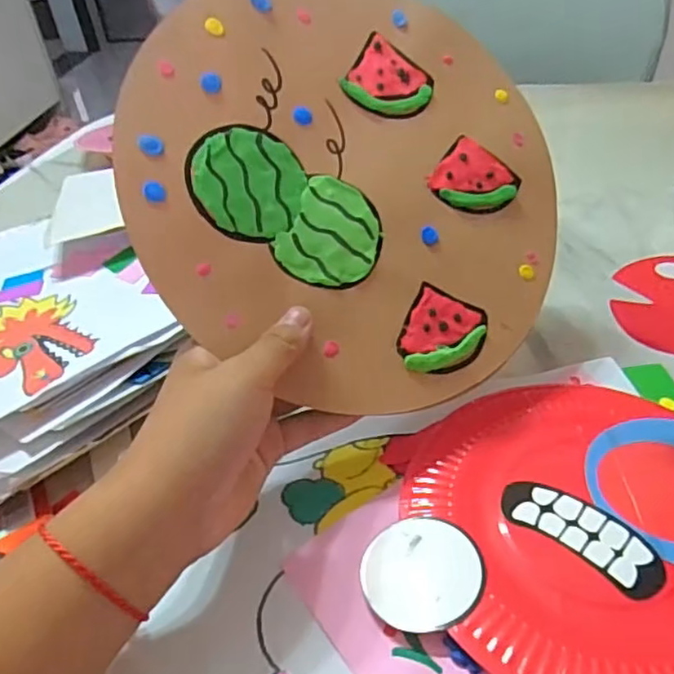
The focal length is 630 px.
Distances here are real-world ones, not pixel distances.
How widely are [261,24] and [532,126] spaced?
0.166 m

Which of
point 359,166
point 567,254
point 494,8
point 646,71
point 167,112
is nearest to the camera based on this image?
point 167,112

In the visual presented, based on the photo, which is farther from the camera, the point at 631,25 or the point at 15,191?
the point at 631,25

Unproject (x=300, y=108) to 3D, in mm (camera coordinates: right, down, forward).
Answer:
(-19, -120, 331)

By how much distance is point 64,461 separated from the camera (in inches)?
13.31

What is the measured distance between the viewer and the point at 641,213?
0.508 metres

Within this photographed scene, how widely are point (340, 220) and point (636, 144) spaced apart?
0.425m

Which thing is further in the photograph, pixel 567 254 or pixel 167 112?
pixel 567 254

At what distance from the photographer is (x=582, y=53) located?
3.581 feet

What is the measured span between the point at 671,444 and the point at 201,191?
27.2cm

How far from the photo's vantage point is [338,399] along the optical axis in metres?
0.315

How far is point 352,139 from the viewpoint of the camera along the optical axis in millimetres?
340

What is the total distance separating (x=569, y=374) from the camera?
0.374 m

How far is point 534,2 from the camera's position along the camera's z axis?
110.3cm

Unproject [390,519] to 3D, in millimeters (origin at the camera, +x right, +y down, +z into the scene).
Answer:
(26, 89, 308)

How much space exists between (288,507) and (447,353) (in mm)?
114

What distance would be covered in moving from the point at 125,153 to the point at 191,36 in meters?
0.076

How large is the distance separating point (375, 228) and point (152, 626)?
21.7cm

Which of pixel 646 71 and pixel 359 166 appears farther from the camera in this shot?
pixel 646 71

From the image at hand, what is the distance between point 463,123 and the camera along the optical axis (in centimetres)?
36.3

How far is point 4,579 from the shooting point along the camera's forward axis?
229mm

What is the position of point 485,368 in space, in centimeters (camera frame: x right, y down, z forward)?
(7.9, 1.7, 33.5)

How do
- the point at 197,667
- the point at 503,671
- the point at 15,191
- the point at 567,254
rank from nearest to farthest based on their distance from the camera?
the point at 503,671 < the point at 197,667 < the point at 567,254 < the point at 15,191
